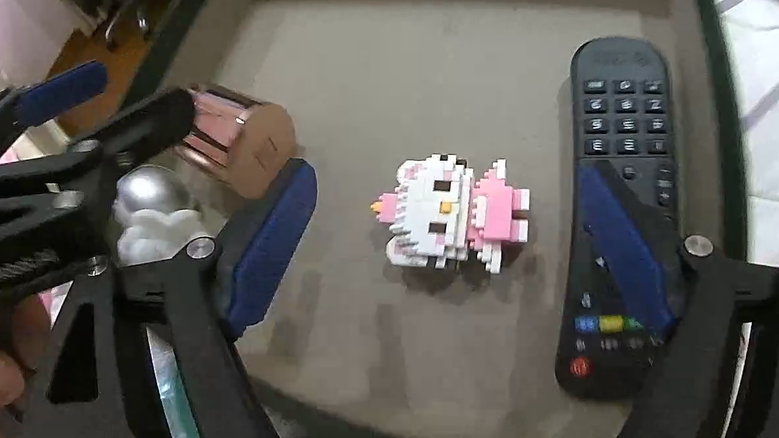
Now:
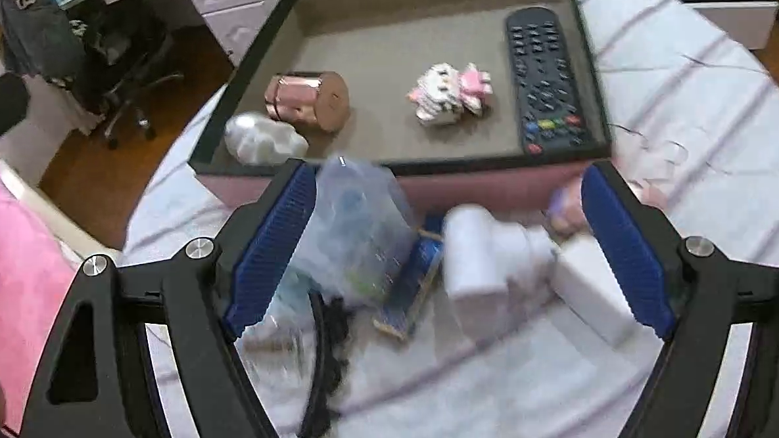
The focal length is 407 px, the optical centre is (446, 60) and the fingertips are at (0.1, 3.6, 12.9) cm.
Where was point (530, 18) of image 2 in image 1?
[623, 64]
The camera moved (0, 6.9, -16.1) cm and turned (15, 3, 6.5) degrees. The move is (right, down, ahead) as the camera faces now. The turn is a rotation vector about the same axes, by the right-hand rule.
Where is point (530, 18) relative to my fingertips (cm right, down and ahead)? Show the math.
Same point in image 1: (623, 64)
Lens distortion: small
With the camera's turn undone = (623, 64) rotated by (-15, -3, -6.5) degrees = (609, 152)
Shift in y = 152 − 18 = 134 px
Pixels from centre = 152 − 60 = 92 px
Depth = (focal length × move down − pixels from centre × move ahead) / shift = (407 × 6.9 − 92 × (-16.1)) / 134 = (2808.3 − (-1481.2)) / 134 = 4289.5 / 134 = 32.0 cm
Right of the camera ≈ 6.8 cm
Down from the camera ≈ -3.4 cm
From the fingertips = (right, down, depth) − fingertips = (6.8, -3.4, 32.0) − (0.1, 3.6, 12.9) = (6.7, -7.0, 19.1) cm
Would closing now pinch that exact spot? no
